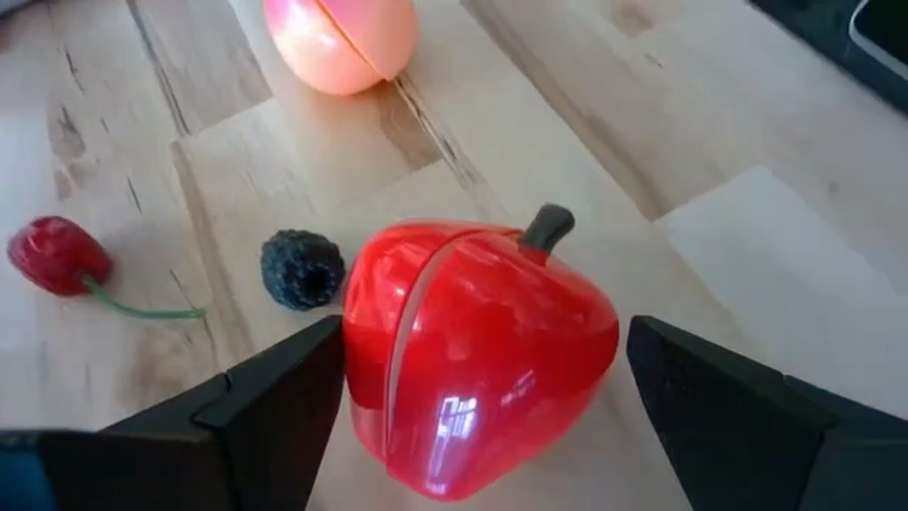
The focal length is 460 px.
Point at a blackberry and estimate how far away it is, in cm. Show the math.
Location: (301, 267)
Endpoints: (302, 230), (302, 310)
Span in pixels = 310 - 230 = 80 px
Physical span ≈ 2.3 cm
Depth = focal length × physical span / span in pixels = 460 × 2.3 / 80 = 13.2 cm
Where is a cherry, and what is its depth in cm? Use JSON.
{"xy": [57, 256], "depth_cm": 13.8}
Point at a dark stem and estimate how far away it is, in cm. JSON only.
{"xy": [546, 229], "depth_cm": 9.3}
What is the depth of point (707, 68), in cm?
16.4
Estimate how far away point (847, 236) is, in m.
0.131
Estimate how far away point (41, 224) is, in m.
0.140
